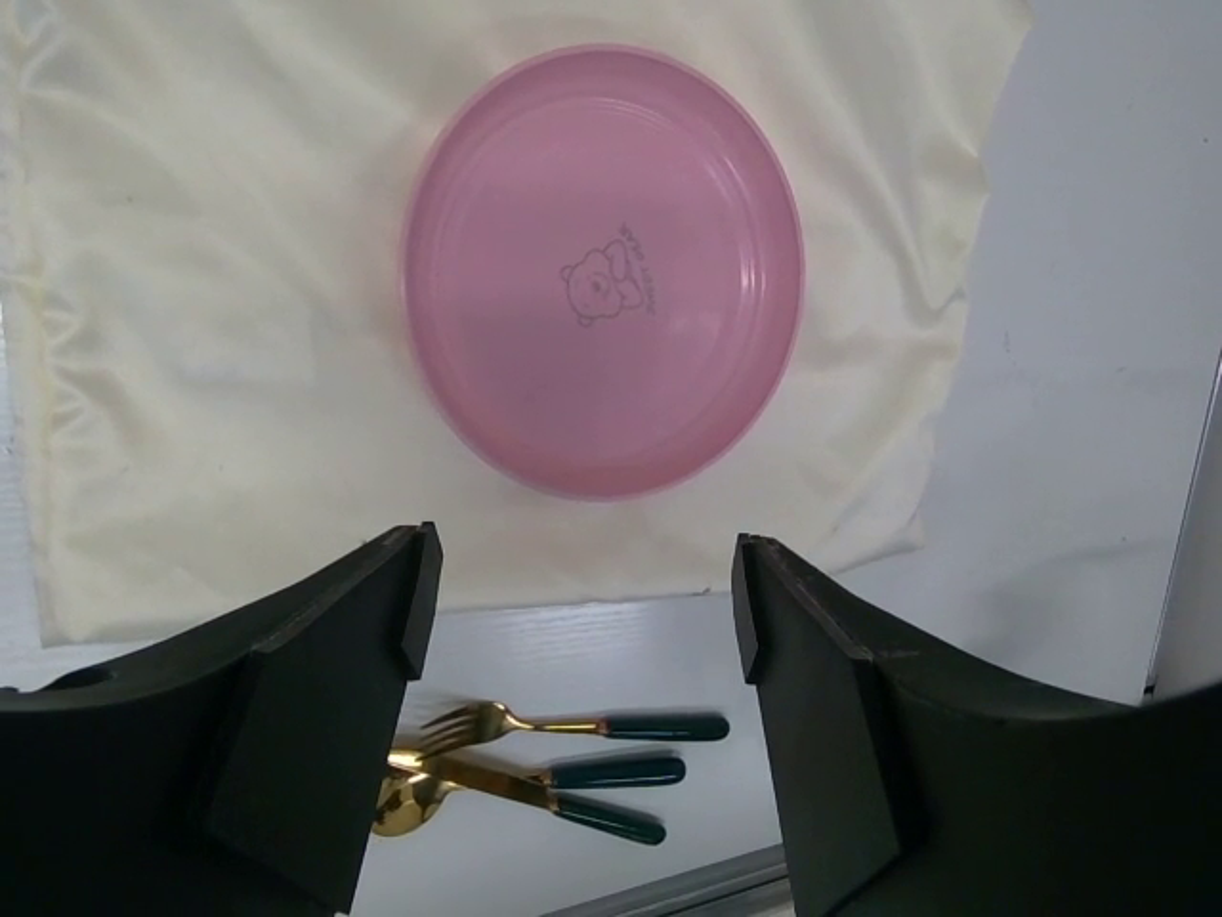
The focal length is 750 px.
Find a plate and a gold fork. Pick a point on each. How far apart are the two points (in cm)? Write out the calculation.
Plate: at (604, 230), depth ≈ 35.0 cm
Gold fork: at (478, 725), depth ≈ 38.9 cm
Gap in the image plane ≈ 25.3 cm
Depth gap = 38.9 − 35.0 = 3.9 cm
Total distance = √(gap in the image plane² + depth gap²) = √(25.3² + 3.9²) = 25.6 cm
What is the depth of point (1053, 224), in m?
0.47
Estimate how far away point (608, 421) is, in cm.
37.1
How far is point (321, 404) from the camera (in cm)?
32.0
